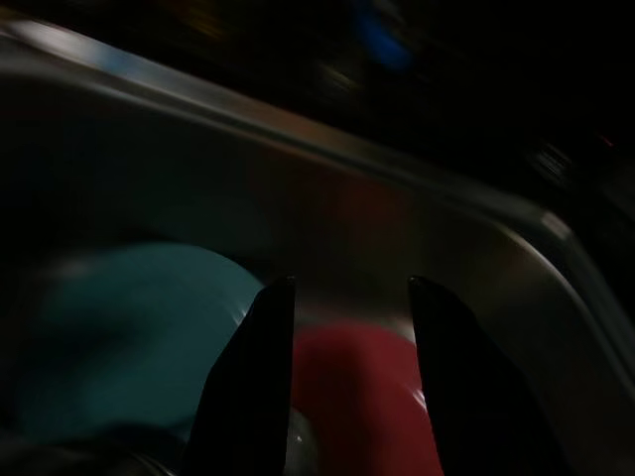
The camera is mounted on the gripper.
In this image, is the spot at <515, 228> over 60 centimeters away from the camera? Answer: nope
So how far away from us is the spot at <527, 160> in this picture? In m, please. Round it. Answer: About 0.43 meters.
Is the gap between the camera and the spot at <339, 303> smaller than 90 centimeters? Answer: yep
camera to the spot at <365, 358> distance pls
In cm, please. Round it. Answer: Maybe 39 centimeters.
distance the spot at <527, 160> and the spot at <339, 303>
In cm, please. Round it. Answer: It's about 25 centimeters.
